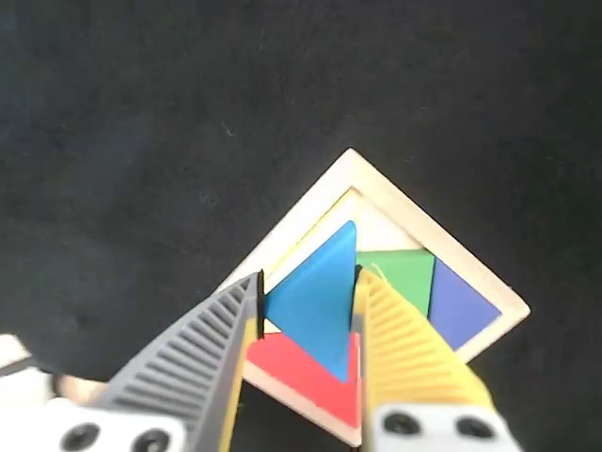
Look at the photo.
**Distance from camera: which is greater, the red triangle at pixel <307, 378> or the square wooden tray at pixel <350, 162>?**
the red triangle

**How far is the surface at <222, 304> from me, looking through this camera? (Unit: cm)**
about 11.2 cm

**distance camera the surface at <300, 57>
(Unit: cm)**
about 16.5 cm

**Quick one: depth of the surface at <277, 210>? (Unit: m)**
about 0.188 m

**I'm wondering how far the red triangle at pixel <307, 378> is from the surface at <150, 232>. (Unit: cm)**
about 10.6 cm

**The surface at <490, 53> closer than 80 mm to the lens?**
no

